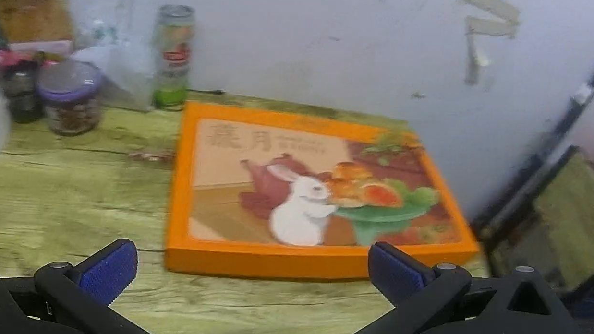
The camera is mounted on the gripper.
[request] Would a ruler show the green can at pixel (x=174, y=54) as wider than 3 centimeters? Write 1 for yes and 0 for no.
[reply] 1
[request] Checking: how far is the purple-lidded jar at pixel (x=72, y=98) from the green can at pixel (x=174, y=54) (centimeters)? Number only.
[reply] 17.2
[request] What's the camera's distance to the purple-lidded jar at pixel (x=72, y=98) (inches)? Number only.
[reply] 18.4
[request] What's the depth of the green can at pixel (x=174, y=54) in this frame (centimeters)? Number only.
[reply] 54.2
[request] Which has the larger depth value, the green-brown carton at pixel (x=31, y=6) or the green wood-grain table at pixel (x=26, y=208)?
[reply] green-brown carton
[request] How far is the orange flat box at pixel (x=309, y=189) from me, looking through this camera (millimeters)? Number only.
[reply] 444
